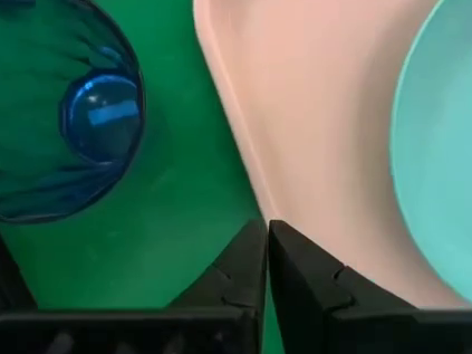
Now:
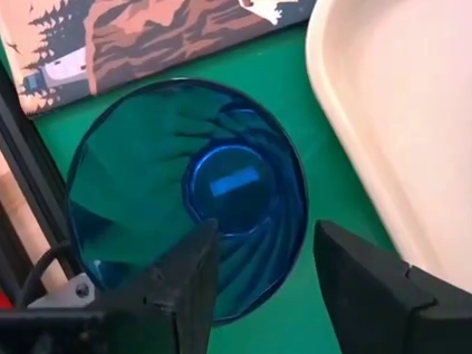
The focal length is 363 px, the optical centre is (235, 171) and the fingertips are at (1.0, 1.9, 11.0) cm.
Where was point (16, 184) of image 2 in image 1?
out of view
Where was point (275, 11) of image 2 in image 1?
out of view
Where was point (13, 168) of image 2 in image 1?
out of view
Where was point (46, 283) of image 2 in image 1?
out of view
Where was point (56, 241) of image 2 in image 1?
out of view
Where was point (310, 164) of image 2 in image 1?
[186, 108]
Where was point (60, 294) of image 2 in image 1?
out of view
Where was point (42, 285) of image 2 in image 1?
out of view
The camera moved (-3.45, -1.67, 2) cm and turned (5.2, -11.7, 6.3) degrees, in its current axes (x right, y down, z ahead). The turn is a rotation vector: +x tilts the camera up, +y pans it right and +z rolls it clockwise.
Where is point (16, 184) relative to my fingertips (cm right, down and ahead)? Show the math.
Match in image 1: out of view, so can't triangulate
Estimated depth ~ 25.8 cm
Right of the camera ~ -15.8 cm
Down from the camera ~ 1.0 cm
From the fingertips = (right, down, depth) - fingertips = (-15.8, 1.0, 25.8) - (1.0, 1.9, 11.0) = (-16.8, -0.9, 14.8) cm
Between the fingers? no
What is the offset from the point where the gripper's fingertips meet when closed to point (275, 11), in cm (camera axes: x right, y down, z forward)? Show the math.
Match in image 1: out of view, so can't triangulate
Estimated depth ~ 23.0 cm
Right of the camera = (x - centre x) * depth / focal length = (275 - 235) * 23.0 / 363 = 2.5 cm
Down from the camera = (y - centre y) * depth / focal length = (11 - 171) * 23.0 / 363 = -10.1 cm
From the fingertips = (right, down, depth) - fingertips = (2.5, -10.1, 23.0) - (1.0, 1.9, 11.0) = (1.5, -12.0, 12.0) cm
Between the fingers? no
